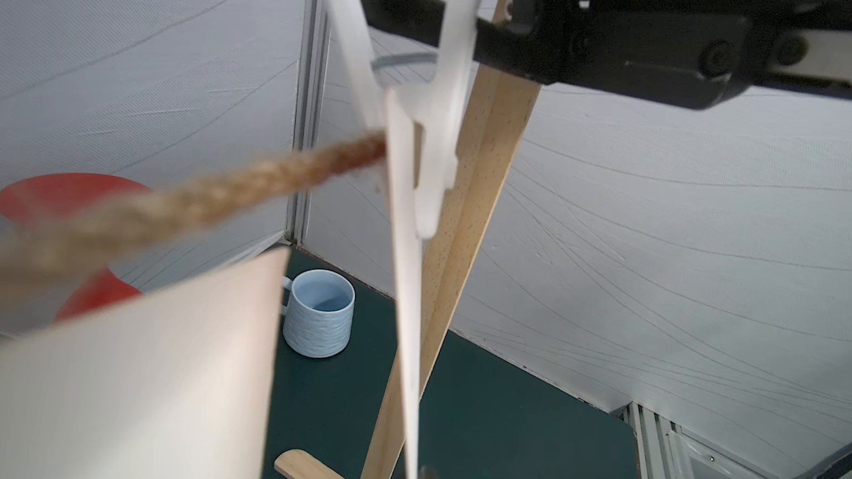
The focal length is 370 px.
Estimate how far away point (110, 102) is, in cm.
37.0
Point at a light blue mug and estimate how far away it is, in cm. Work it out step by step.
Pixel: (321, 339)
Edges: (315, 357), (320, 269)
Span in the image = √((320 - 315)² + (357 - 269)²) = 88 px
Actual span ≈ 12.4 cm
Distance from the camera = focal length · actual span / span in the image = 370 · 12.4 / 88 = 52.1 cm
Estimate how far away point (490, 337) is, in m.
0.73
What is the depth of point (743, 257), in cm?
50.6
